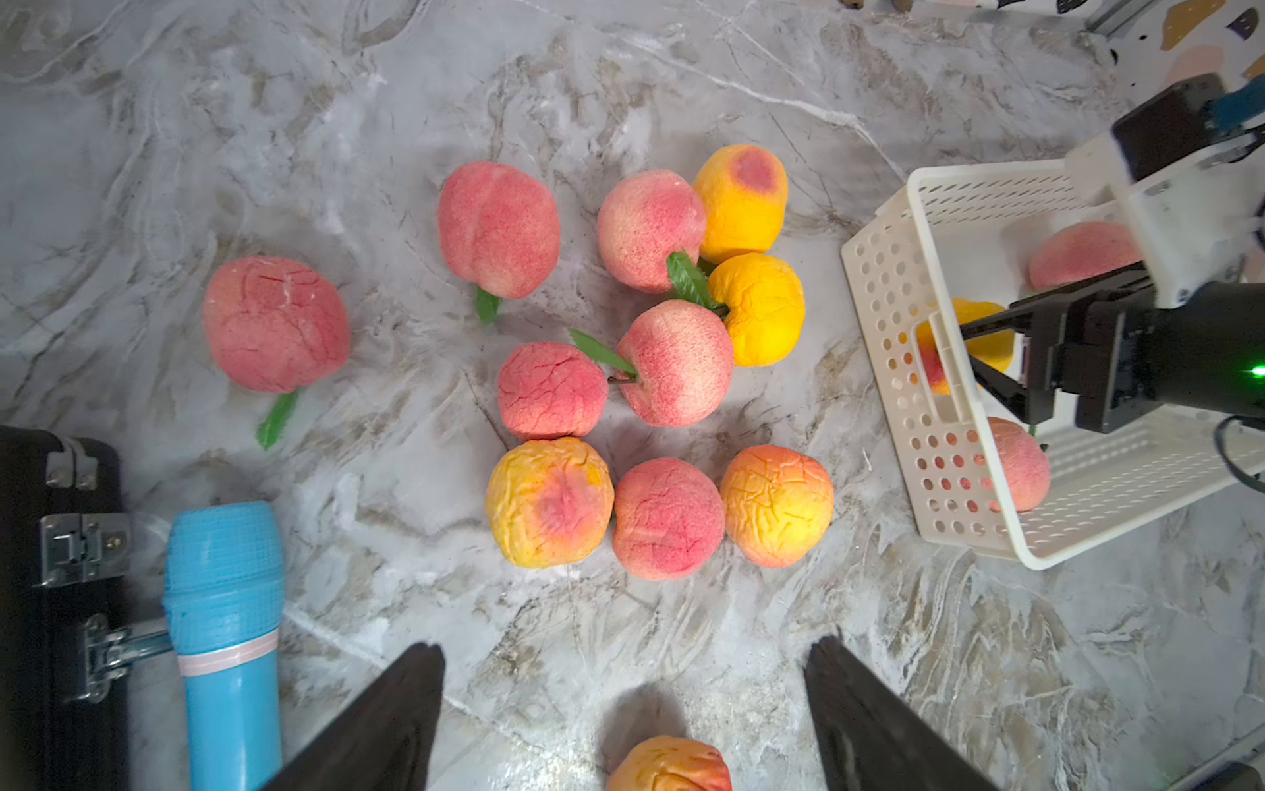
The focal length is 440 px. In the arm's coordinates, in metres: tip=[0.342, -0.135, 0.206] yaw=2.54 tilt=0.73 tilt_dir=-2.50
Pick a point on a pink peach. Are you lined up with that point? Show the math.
Pink peach: at (669, 509)
Going straight down, the gripper lands at: (542, 565)
Gap right in the image ≈ 0.060 m
Gap up in the image ≈ 0.030 m
Image right, in the arm's axes = (cos(yaw), sin(yaw)) = (cos(2.54), sin(2.54)) = (-0.824, 0.566)
Image up, in the arm's axes = (-sin(yaw), cos(yaw)) = (-0.566, -0.824)
Move = gap right * image right + gap up * image up = 0.060 * (-0.824, 0.566) + 0.030 * (-0.566, -0.824) = (-0.066, 0.009) m
Target = tip + move = (0.342, -0.135) + (-0.066, 0.009) = (0.276, -0.126) m
Distance to move = sqrt((-0.066)^2 + 0.009^2) = 0.067 m
Lined up (within 0.02 m)? 0.067 >= 0.02, so no
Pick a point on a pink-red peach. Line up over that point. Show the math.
Pink-red peach: at (551, 383)
Going straight down, the gripper lands at: (542, 565)
Gap right in the image ≈ -0.003 m
Gap up in the image ≈ 0.093 m
Image right, in the arm's axes = (cos(yaw), sin(yaw)) = (cos(2.54), sin(2.54)) = (-0.824, 0.566)
Image up, in the arm's axes = (-sin(yaw), cos(yaw)) = (-0.566, -0.824)
Move = gap right * image right + gap up * image up = -0.003 * (-0.824, 0.566) + 0.093 * (-0.566, -0.824) = (-0.050, -0.078) m
Target = tip + move = (0.342, -0.135) + (-0.050, -0.078) = (0.292, -0.213) m
Distance to move = sqrt((-0.050)^2 + (-0.078)^2) = 0.093 m
Lined up already (within 0.02 m)? 0.093 >= 0.02, so no
